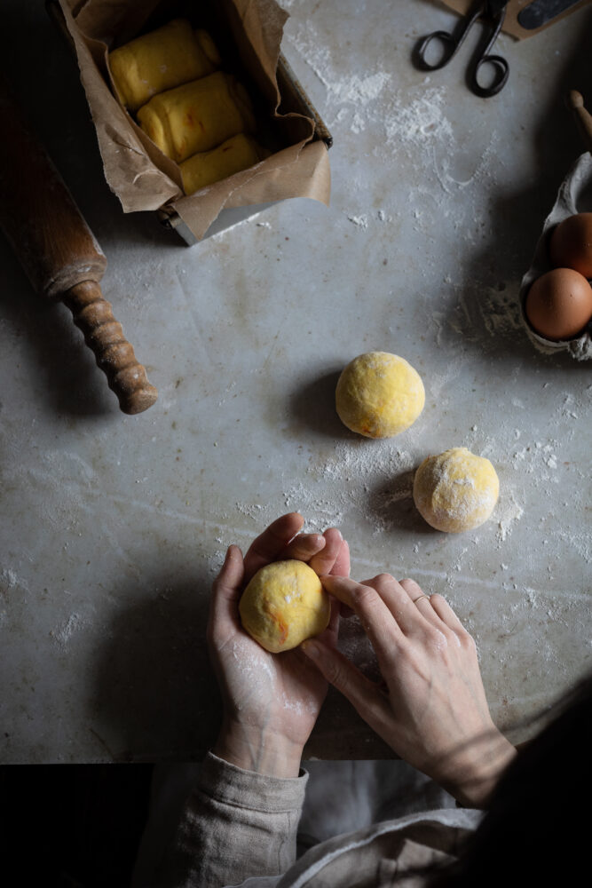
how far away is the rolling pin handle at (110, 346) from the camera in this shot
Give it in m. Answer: Around 0.570 metres.
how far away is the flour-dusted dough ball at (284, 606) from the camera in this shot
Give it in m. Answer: Around 0.525 metres.
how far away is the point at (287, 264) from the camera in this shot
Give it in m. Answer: Around 0.627 metres.
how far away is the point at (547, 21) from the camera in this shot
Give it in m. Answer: Around 0.639 metres.
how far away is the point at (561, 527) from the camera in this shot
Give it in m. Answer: Around 0.604 metres.
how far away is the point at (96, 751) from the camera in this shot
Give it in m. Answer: Around 0.569 metres.
